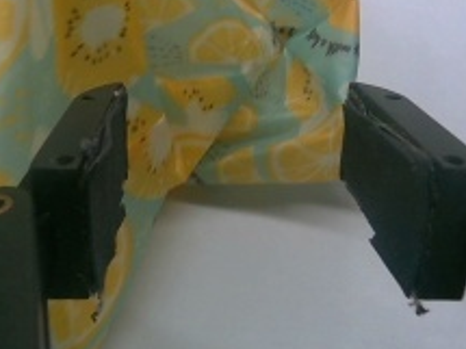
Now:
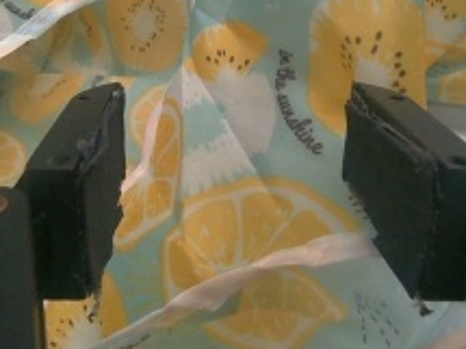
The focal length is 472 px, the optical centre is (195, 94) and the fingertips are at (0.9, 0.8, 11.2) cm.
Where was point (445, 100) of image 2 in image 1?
[225, 182]
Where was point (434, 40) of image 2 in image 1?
[197, 132]
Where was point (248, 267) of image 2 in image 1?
out of view
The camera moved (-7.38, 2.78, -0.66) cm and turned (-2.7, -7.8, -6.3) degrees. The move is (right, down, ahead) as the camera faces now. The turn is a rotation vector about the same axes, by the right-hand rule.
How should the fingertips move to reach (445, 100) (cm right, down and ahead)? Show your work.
In image 1: (225, 182)
Lens distortion: small
With the camera's turn undone = (225, 182) rotated by (2.7, 7.8, 6.3) degrees = (281, 167)
Shift in x = 281 - 445 = -164 px
Pixels from centre = 281 - 195 = 86 px
Depth = (focal length * move right - pixels from centre * move ahead) / shift = (472 * (-7.38) - 86 * (-0.66)) / (-164) = (-3483.36 - (-56.76)) / (-164) = -3426.6 / (-164) = 20.9 cm
Right of the camera = (x - centre x) * depth / focal length = (445 - 195) * 20.9 / 472 = 11.1 cm
Down from the camera = (y - centre y) * depth / focal length = (100 - 94) * 20.9 / 472 = 0.3 cm
From the fingertips = (right, down, depth) - fingertips = (11.1, 0.3, 20.9) - (0.9, 0.8, 11.2) = (10.2, -0.5, 9.7) cm
Between the fingers? no
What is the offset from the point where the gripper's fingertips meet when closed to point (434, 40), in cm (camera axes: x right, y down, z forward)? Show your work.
In image 1: (197, 132)
Lens distortion: small
With the camera's turn undone = (197, 132) rotated by (2.7, 7.8, 6.3) degrees = (258, 113)
Shift in x = 258 - 434 = -176 px
Pixels from centre = 258 - 195 = 63 px
Depth = (focal length * move right - pixels from centre * move ahead) / shift = (472 * (-7.38) - 63 * (-0.66)) / (-176) = (-3483.36 - (-41.58)) / (-176) = -3441.78 / (-176) = 19.6 cm
Right of the camera = (x - centre x) * depth / focal length = (434 - 195) * 19.6 / 472 = 9.9 cm
Down from the camera = (y - centre y) * depth / focal length = (40 - 94) * 19.6 / 472 = -2.2 cm
From the fingertips = (right, down, depth) - fingertips = (9.9, -2.2, 19.6) - (0.9, 0.8, 11.2) = (9.0, -3.0, 8.4) cm
Between the fingers? no
